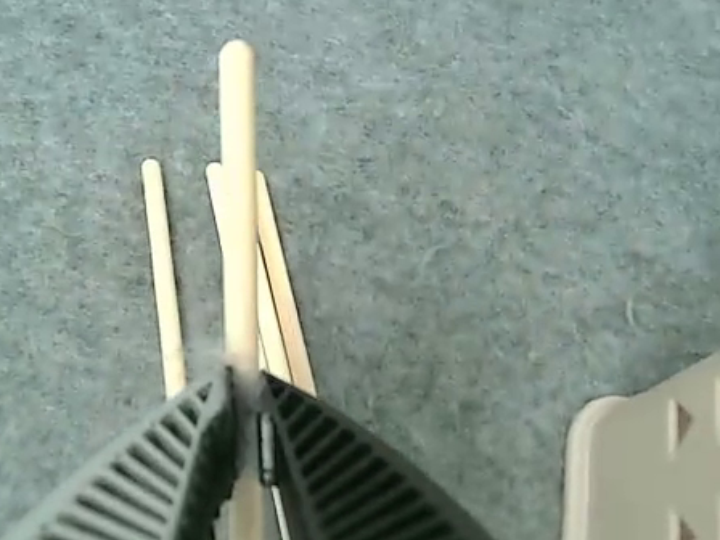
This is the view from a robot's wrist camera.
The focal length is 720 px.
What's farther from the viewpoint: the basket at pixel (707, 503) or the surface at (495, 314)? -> The farther one is the surface at (495, 314).
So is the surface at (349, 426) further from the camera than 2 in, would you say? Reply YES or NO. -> YES
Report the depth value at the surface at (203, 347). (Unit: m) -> I'd say 0.197 m.
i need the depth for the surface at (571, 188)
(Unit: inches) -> About 10.1 in from the camera.
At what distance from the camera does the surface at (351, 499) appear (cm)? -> Maybe 9.6 cm.
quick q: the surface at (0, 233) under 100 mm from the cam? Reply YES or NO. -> NO
